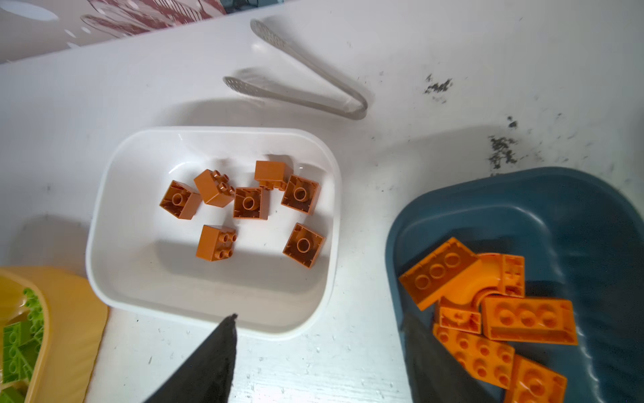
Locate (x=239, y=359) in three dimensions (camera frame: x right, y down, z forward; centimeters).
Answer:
(-8.8, 16.3, 24.3)

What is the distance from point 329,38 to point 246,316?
0.996 ft

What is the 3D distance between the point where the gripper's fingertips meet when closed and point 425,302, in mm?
136

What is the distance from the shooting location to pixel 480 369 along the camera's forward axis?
192 mm

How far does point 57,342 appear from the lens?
0.732 ft

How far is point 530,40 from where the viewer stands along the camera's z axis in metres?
0.237

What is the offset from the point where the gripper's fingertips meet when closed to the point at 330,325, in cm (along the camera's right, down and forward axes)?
(1.1, 7.2, 13.7)

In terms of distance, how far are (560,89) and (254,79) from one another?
1.092 ft

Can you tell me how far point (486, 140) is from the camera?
0.753 feet

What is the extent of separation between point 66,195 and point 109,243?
175 millimetres

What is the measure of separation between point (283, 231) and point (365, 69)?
0.655 feet

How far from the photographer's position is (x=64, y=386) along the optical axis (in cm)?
23.7

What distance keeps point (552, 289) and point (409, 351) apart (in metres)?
0.208

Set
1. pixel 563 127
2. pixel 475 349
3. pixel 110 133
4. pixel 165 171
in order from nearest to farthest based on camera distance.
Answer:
pixel 475 349 → pixel 563 127 → pixel 165 171 → pixel 110 133

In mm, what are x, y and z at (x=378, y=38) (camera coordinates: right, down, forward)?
(68, -176, 269)

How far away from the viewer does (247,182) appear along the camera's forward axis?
0.268 metres

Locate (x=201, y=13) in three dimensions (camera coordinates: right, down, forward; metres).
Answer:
(-0.176, -0.251, 0.330)

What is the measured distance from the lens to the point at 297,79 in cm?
27.8

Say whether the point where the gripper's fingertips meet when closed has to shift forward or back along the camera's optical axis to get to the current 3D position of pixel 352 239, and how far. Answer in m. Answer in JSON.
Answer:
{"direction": "forward", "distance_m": 0.144}

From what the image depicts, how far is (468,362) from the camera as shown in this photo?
19.5 centimetres

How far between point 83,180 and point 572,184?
0.539 m

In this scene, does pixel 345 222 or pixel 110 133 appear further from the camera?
pixel 110 133

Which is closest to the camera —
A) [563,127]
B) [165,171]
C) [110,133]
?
[563,127]

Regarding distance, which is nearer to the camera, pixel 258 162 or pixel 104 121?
pixel 258 162

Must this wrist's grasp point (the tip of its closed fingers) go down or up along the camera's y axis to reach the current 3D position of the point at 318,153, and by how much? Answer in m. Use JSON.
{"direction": "up", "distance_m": 0.086}

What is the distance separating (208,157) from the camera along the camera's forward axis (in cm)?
27.2
